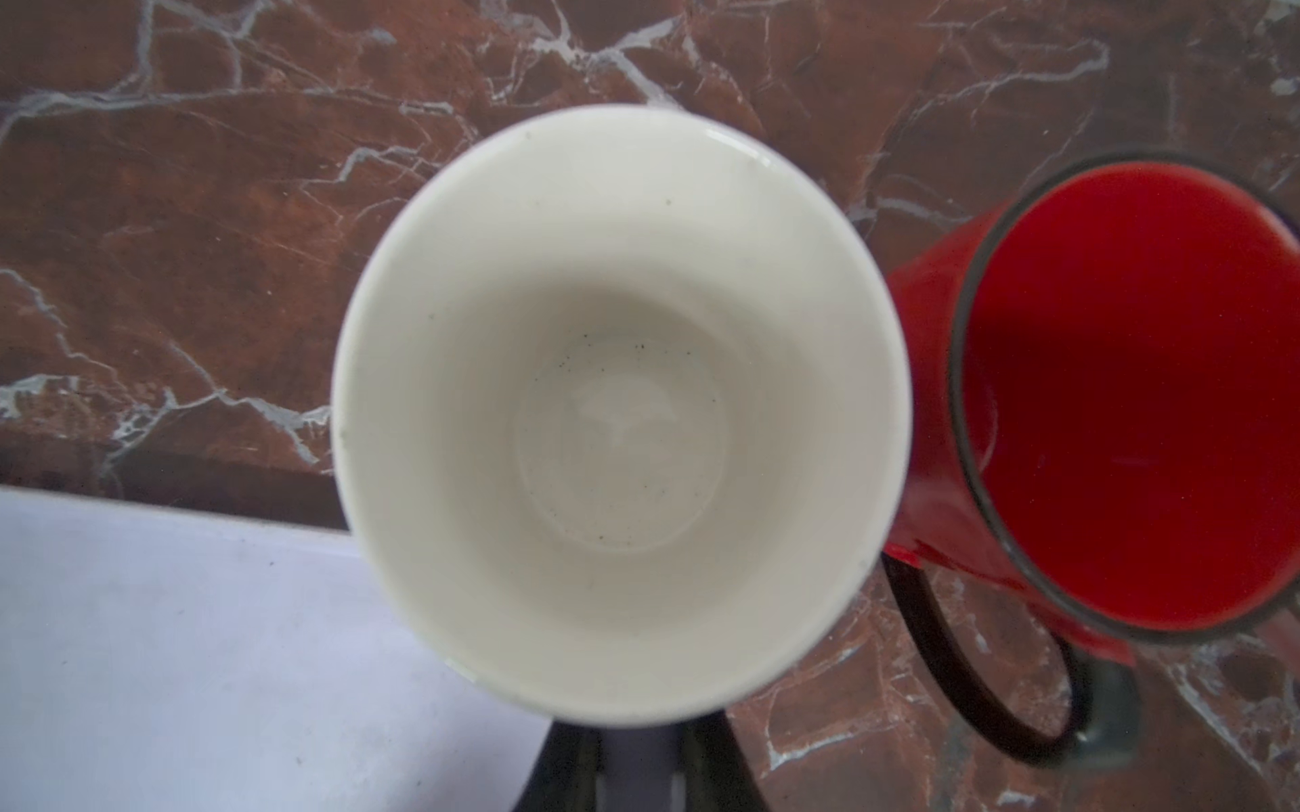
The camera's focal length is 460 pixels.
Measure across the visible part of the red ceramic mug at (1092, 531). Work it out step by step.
Real size ≈ 11.4 cm
Opposite edges: (1092, 160), (1092, 766)
Apparent size = 766 - 160 = 606 px
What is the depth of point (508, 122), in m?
0.166
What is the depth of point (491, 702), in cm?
15.2
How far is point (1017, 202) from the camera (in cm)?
8.7
